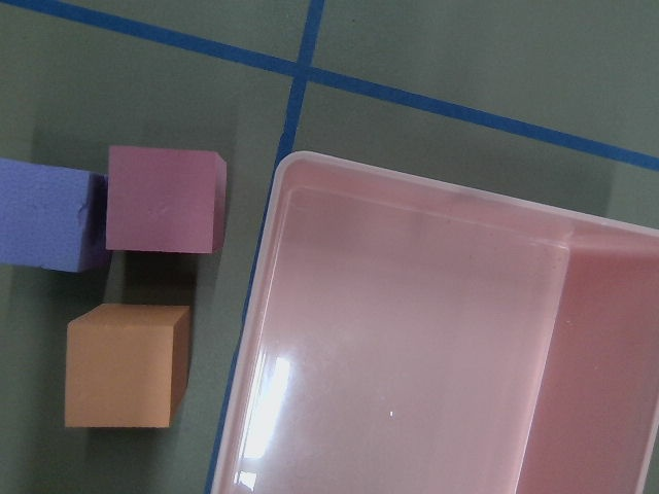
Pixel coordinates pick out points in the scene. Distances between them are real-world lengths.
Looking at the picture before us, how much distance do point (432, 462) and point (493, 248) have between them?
0.561 ft

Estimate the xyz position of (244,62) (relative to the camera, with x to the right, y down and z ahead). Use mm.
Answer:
(-59, -127, 330)

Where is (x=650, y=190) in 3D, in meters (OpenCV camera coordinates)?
(0.253, -0.043, 0.373)

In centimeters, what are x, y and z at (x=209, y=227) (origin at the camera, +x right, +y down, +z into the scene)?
(-7.1, -1.0, 28.0)

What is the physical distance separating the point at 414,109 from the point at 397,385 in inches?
8.09

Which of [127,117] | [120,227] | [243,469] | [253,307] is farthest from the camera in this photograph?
[243,469]

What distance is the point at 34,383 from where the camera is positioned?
1.080 ft

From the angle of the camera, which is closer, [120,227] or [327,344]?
[120,227]

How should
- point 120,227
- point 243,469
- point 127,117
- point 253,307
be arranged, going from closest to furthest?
1. point 253,307
2. point 120,227
3. point 127,117
4. point 243,469

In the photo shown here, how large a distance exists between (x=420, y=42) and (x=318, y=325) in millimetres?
219

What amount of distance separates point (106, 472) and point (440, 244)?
11.54 inches

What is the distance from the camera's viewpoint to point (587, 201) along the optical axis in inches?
14.48

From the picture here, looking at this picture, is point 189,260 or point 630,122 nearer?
point 189,260

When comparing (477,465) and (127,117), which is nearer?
(127,117)

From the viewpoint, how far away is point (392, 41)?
13.43 inches

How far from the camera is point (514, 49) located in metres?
0.352

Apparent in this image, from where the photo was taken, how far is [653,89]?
1.205ft

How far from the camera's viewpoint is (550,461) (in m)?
0.348

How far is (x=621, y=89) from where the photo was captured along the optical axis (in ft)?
1.195

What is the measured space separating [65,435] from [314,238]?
0.737 ft

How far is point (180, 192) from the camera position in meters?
0.276

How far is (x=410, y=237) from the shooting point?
0.351m
